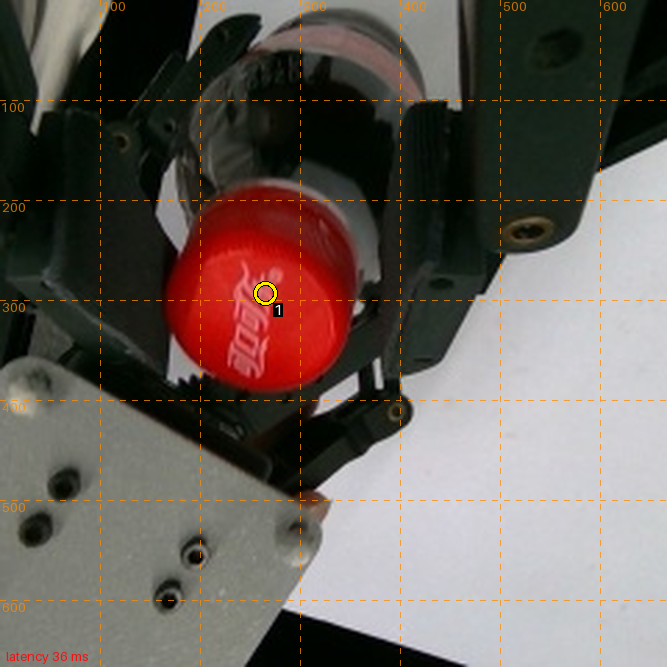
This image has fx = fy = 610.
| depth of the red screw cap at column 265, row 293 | 92 millimeters. |
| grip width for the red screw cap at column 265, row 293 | 27 millimeters. |
